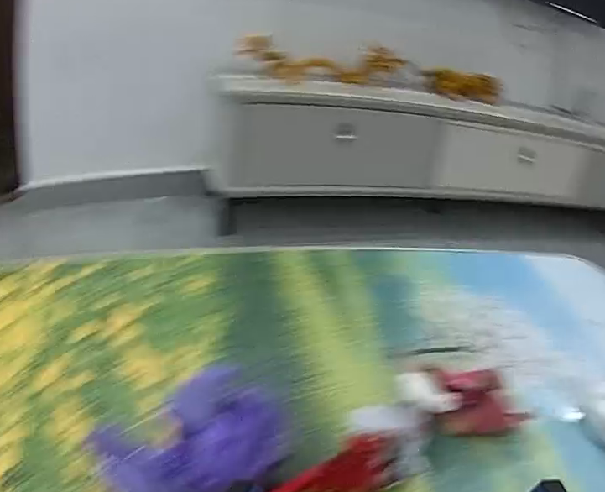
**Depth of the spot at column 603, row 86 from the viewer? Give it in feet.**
6.0 feet.

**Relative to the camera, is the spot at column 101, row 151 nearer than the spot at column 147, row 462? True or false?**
False.

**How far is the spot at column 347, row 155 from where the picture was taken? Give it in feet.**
4.7 feet.

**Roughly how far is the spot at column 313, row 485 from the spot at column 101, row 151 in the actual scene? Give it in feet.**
5.1 feet.

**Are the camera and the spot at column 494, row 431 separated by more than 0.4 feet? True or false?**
True.

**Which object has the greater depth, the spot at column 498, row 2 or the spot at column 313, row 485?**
The spot at column 498, row 2.

